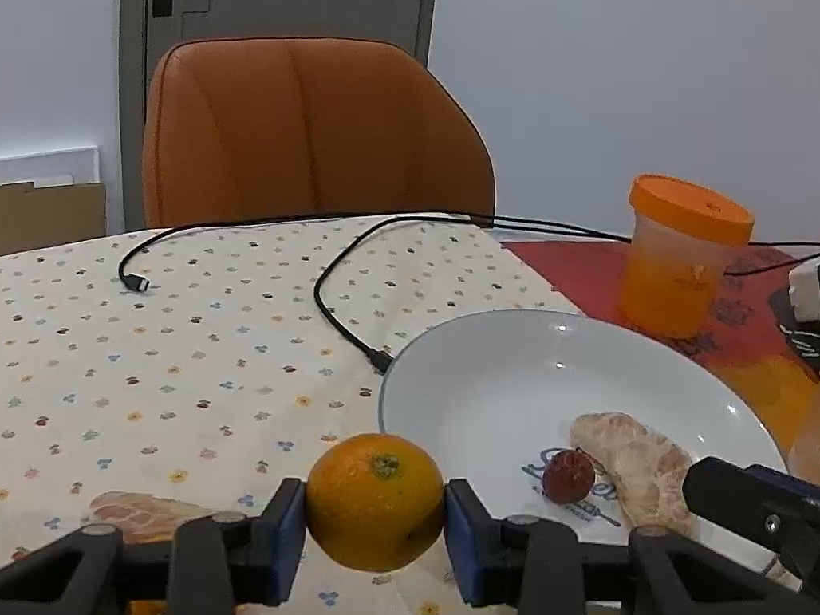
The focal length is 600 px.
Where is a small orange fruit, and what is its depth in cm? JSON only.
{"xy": [373, 494], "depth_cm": 12.4}
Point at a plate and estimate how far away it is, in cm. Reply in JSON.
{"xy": [488, 390], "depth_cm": 31.5}
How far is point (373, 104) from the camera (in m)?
0.69
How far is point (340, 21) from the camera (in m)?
1.49
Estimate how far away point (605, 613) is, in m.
0.21
